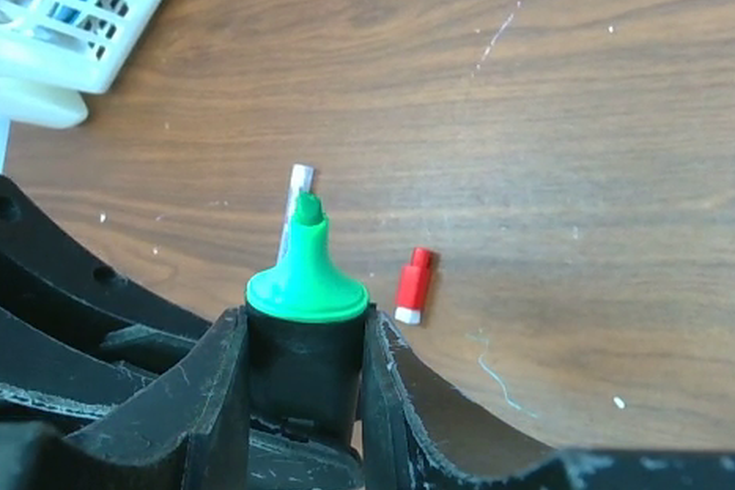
What's the distance from the claw tips to the green cap at [306, 289] (cm)? Format: JSON

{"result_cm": 2.2}

On which side, left or right, of the fingers is the red cap at [414, 284]? Format: JSON

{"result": "right"}

How far forward until the jaws are level with the red cap at [414, 284] (cm)? Format: JSON

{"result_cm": 11.7}

